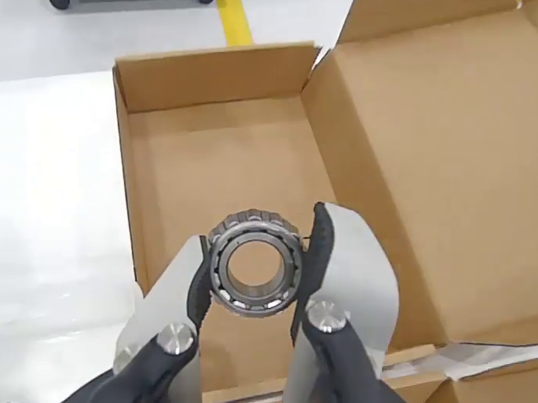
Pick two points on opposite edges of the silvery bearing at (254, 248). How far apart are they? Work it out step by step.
Actual size ≈ 3.6 cm
Endpoints: (254, 210), (254, 317)
Size in the image = 317 - 210 = 107 px
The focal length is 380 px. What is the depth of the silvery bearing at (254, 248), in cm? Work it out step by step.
Depth = focal length * actual size / size in the image = 380 * 3.6 / 107 = 12.8 cm
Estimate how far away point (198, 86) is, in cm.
38.9
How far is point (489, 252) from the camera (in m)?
0.282
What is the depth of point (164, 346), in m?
0.084
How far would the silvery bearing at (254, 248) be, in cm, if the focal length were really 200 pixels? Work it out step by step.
Depth = focal length * actual size / size in the image = 200 * 3.6 / 107 = 6.7 cm
